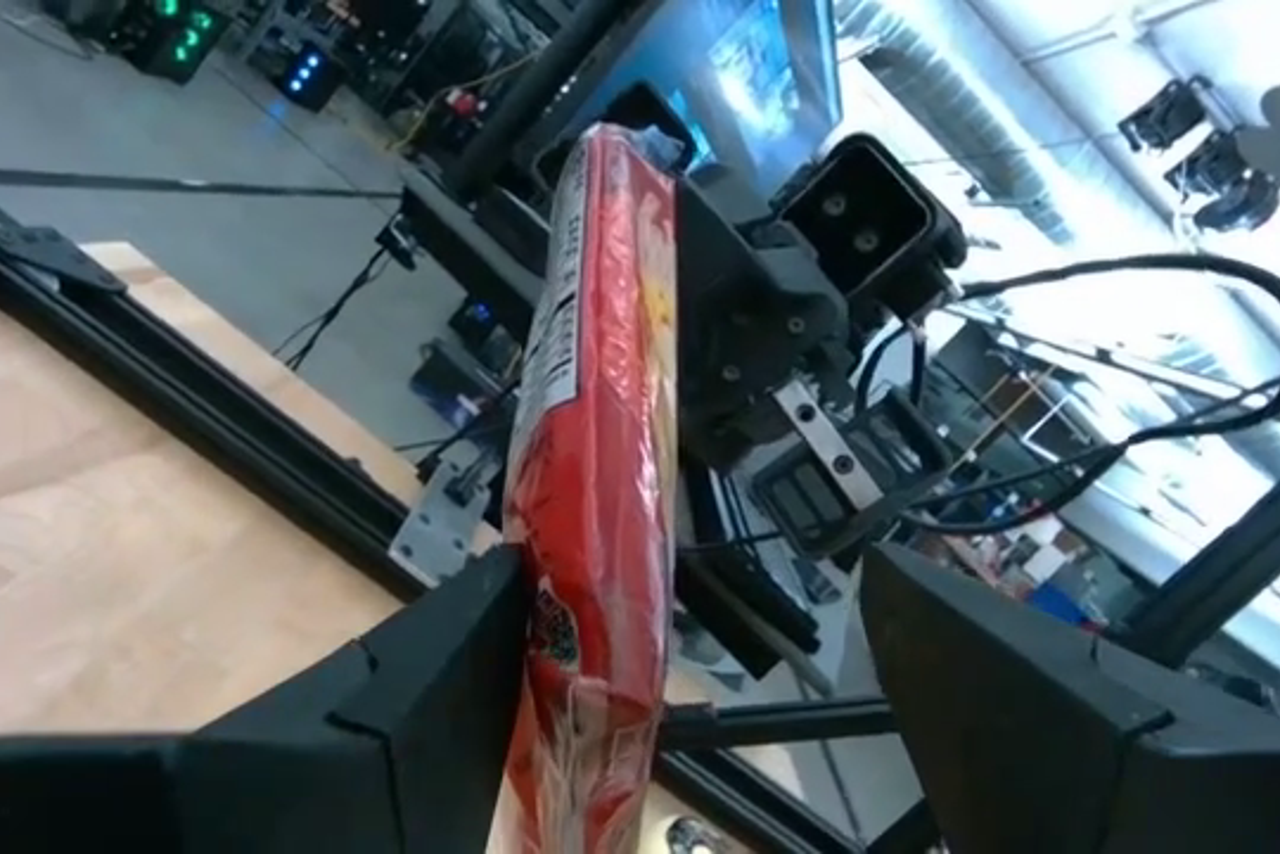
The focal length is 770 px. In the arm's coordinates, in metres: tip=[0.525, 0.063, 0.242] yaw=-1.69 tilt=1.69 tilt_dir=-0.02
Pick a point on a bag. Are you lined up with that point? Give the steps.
Bag: at (598, 451)
Going straight down, the gripper lands: below the picture
Gap right in the picture ≈ -0.021 m
Gap up in the picture ≈ -0.002 m
Picture right, in the arm's axes = (cos(yaw), sin(yaw)) = (cos(-1.69), sin(-1.69)) = (-0.119, -0.993)
Picture up, in the arm's axes = (-sin(yaw), cos(yaw)) = (0.993, -0.119)
Move = gap right * picture right + gap up * picture up = -0.021 * (-0.119, -0.993) + (-0.002) * (0.993, -0.119) = (0.001, 0.021) m
New position = tip + move = (0.525, 0.063) + (0.001, 0.021) = (0.526, 0.084) m
Distance to move = sqrt(0.001^2 + 0.021^2) = 0.021 m
Lined up (within 0.02 m)? 0.021 >= 0.02, so no
